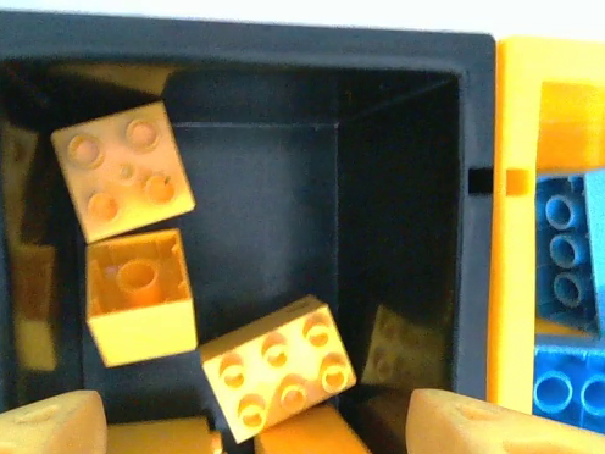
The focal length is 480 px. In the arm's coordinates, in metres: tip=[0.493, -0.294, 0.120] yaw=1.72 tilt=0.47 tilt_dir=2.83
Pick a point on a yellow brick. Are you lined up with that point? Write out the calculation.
Yellow brick: at (284, 363)
Going straight down, the gripper lands at: (200, 320)
Gap right in the picture ~ 0.027 m
Gap up in the picture ~ -0.011 m
Picture right, in the arm's axes = (cos(yaw), sin(yaw)) = (cos(1.72), sin(1.72)) = (-0.149, 0.989)
Picture up, in the arm's axes = (-sin(yaw), cos(yaw)) = (-0.989, -0.149)
Move = gap right * picture right + gap up * picture up = 0.027 * (-0.149, 0.989) + (-0.011) * (-0.989, -0.149) = (0.007, 0.028) m
New position = tip + move = (0.493, -0.294) + (0.007, 0.028) = (0.500, -0.266) m
Length of the move = sqrt(0.007**2 + 0.028**2) = 0.029 m
Lined up (within 0.02 m)? 0.029 >= 0.02, so no
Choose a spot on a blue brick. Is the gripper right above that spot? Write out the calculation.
Blue brick: at (588, 292)
Going straight down, the gripper lands at: (200, 320)
Gap right in the picture ~ 0.146 m
Gap up in the picture ~ 0.009 m
Picture right, in the arm's axes = (cos(yaw), sin(yaw)) = (cos(1.72), sin(1.72)) = (-0.149, 0.989)
Picture up, in the arm's axes = (-sin(yaw), cos(yaw)) = (-0.989, -0.149)
Move = gap right * picture right + gap up * picture up = 0.146 * (-0.149, 0.989) + 0.009 * (-0.989, -0.149) = (-0.031, 0.143) m
New position = tip + move = (0.493, -0.294) + (-0.031, 0.143) = (0.462, -0.151) m
Length of the move = sqrt((-0.031)**2 + 0.143**2) = 0.146 m
Lined up (within 0.02 m)? 0.146 >= 0.02, so no
